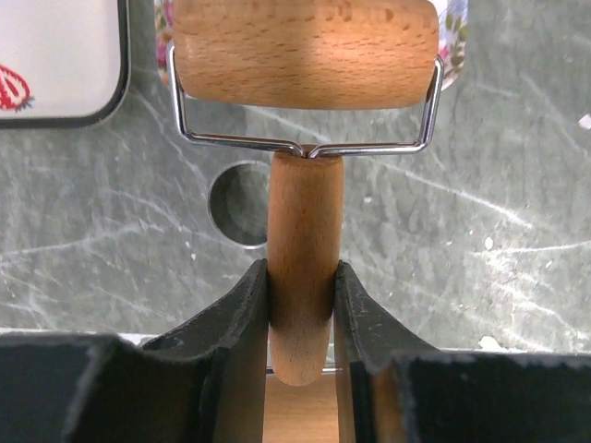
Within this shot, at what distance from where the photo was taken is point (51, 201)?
33.9 centimetres

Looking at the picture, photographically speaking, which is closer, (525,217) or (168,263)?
(525,217)

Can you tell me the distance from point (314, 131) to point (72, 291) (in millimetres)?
243

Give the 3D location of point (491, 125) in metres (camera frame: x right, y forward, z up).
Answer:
(0.140, 0.274, 0.068)

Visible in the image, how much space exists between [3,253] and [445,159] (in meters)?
0.37

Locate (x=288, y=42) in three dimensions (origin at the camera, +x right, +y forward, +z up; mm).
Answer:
(-1, 87, 39)

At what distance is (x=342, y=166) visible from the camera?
119mm

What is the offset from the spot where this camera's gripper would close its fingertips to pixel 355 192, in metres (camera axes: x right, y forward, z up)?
(0.041, 0.147, 0.040)

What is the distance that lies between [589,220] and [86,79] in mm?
389

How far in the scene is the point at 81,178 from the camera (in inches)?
13.06

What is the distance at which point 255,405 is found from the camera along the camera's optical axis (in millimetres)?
102

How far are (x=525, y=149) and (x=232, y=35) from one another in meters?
0.26

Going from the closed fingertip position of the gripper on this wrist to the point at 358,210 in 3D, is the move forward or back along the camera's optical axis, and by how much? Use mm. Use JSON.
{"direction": "forward", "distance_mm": 148}

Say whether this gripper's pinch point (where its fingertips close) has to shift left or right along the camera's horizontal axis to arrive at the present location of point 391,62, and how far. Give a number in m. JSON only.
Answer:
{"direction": "right", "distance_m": 0.018}

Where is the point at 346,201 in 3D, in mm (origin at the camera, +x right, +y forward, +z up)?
(39, 298, 15)

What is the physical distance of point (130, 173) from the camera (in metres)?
0.32

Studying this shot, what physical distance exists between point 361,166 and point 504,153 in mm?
102

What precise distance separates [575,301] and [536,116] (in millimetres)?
139

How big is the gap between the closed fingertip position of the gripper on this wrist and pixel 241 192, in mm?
172

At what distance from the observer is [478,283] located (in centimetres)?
28.9

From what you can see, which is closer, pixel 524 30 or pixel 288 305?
pixel 288 305

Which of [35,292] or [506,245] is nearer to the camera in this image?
[506,245]

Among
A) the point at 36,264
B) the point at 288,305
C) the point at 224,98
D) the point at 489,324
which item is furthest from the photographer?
the point at 36,264

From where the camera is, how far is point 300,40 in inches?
3.43

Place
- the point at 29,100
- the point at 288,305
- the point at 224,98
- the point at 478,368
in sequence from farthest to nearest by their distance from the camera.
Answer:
the point at 29,100, the point at 288,305, the point at 224,98, the point at 478,368

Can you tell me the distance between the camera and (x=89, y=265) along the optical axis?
13.44 inches

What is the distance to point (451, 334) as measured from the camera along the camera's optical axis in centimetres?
29.7
